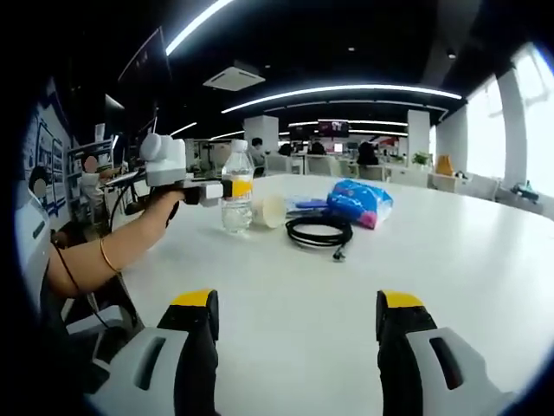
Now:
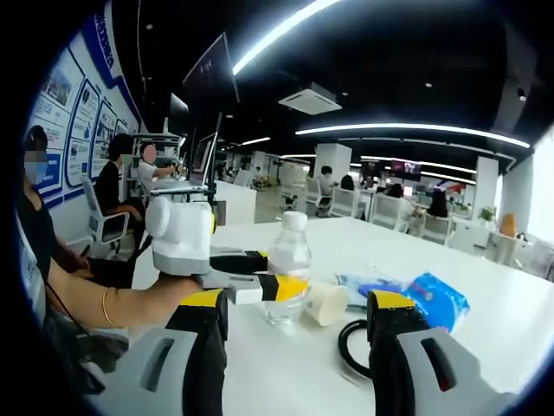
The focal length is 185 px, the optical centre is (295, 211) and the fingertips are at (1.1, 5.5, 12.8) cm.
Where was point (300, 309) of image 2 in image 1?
[250, 220]
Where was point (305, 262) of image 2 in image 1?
[248, 170]
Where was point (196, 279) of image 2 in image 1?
[178, 186]
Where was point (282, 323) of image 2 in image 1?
[238, 233]
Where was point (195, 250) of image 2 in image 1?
[176, 164]
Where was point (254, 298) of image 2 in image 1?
[218, 193]
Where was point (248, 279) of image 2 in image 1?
[213, 180]
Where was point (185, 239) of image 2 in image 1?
[170, 155]
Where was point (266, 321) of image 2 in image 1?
[225, 234]
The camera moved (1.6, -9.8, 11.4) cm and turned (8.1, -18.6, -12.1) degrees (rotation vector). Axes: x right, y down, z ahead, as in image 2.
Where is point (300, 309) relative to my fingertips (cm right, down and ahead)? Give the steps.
Same point in image 1: (250, 220)
Lens distortion: too large to triangulate
Estimated depth ≈ 25.2 cm
Right of the camera ≈ 0.9 cm
Down from the camera ≈ 15.0 cm
Offset = (right, down, depth) - fingertips = (0.9, 15.0, 25.2) - (1.1, 5.5, 12.8) = (-0.2, 9.5, 12.4) cm
Is that point where the fingertips would close? no
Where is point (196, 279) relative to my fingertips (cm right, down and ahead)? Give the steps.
Same point in image 1: (178, 186)
Lens distortion: too large to triangulate
Estimated depth ≈ 16.2 cm
Right of the camera ≈ -10.3 cm
Down from the camera ≈ 7.1 cm
Offset = (right, down, depth) - fingertips = (-10.3, 7.1, 16.2) - (1.1, 5.5, 12.8) = (-11.4, 1.6, 3.4) cm
Is that point where the fingertips would close? no
